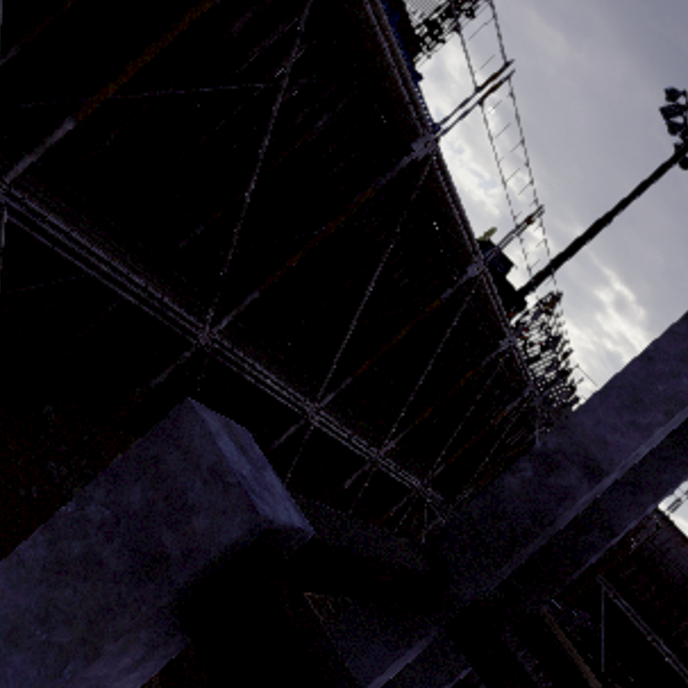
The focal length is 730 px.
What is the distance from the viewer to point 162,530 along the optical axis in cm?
302

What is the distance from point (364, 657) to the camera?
754cm

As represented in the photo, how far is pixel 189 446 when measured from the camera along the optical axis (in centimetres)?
310

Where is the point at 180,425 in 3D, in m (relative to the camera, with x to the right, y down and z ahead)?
(-0.71, 0.34, 3.14)

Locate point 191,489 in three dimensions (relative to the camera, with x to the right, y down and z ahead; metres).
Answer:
(-0.63, 0.57, 3.04)

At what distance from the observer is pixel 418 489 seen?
66.7 feet

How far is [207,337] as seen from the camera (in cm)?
954

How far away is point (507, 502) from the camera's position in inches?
298

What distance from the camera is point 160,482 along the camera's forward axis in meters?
3.09

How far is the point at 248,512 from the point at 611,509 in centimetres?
1017

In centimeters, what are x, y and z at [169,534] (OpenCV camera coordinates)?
(-71, 74, 300)

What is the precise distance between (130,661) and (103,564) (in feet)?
1.45

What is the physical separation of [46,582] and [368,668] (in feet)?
16.5

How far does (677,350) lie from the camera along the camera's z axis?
749 centimetres

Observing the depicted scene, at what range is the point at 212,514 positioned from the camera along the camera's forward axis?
2975 millimetres
